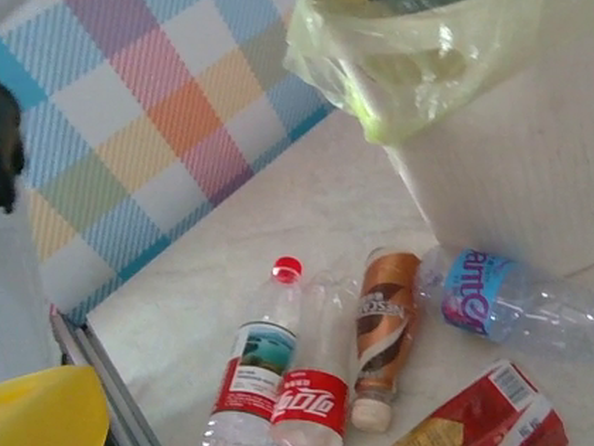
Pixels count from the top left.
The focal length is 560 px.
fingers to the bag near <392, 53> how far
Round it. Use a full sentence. The Euclidean distance from the gripper fingertips to the bag near <392, 53> is 30 cm.
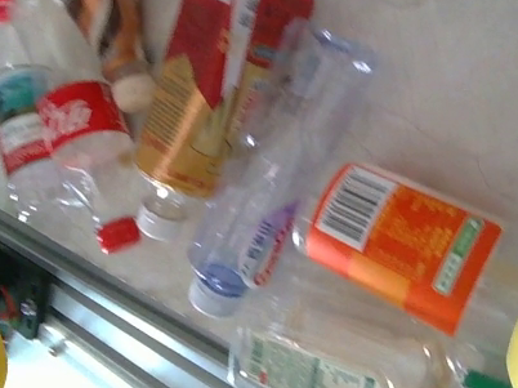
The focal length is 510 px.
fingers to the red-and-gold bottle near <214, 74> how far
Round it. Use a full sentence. The Euclidean distance from the gripper fingertips to the red-and-gold bottle near <214, 74> is 20 cm.
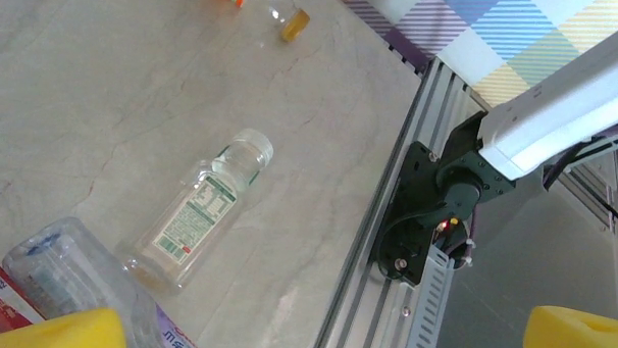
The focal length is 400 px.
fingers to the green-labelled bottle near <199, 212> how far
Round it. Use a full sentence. The Euclidean distance from the gripper fingertips to the green-labelled bottle near <199, 212> is 23 cm.
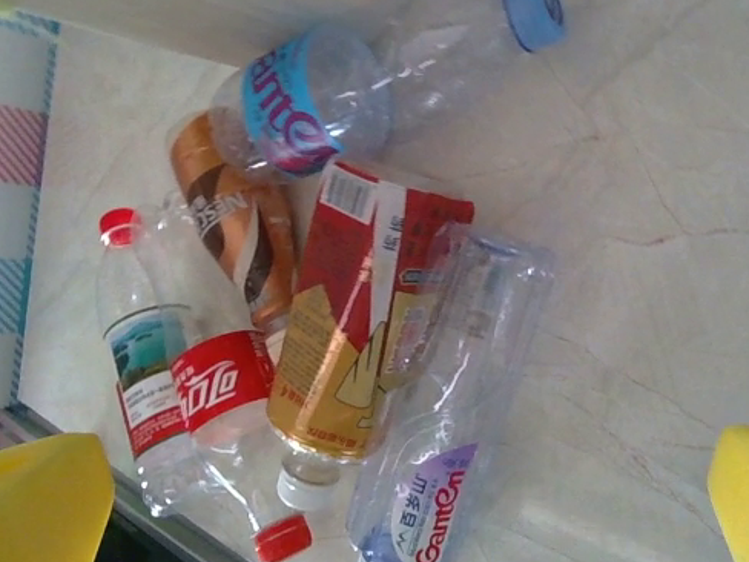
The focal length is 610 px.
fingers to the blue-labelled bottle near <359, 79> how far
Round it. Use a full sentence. The Euclidean distance from the gripper fingertips to the blue-labelled bottle near <359, 79> is 22 cm.
